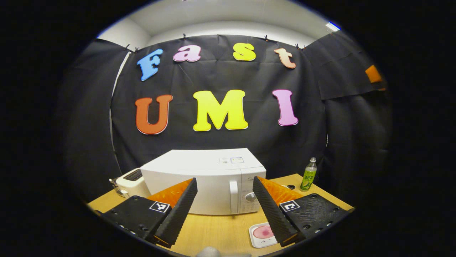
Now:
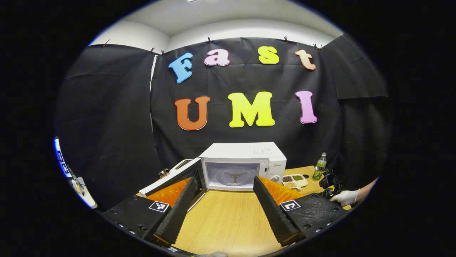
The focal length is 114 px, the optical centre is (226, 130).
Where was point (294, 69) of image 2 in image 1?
[271, 67]
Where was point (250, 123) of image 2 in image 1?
[218, 126]
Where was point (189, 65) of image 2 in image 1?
[157, 62]
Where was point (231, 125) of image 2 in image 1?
[195, 128]
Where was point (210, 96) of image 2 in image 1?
[173, 95]
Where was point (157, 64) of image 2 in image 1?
[128, 61]
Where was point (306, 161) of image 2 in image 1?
[287, 169]
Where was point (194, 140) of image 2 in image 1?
[153, 146]
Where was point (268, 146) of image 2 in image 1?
[239, 154]
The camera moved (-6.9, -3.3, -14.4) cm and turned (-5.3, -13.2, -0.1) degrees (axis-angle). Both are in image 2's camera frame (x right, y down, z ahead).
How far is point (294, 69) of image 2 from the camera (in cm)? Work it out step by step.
Match in image 1: (271, 67)
Lens distortion: too large to triangulate
Estimated depth ≈ 70.0 cm
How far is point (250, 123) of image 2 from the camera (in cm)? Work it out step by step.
Match in image 1: (218, 126)
Lens distortion: small
With the camera's turn undone = (218, 126) rotated by (5.3, 13.2, 0.1) degrees = (245, 115)
Shift in y = 115 - 123 = -8 px, too small to triangulate
Estimated depth ≈ 82.9 cm
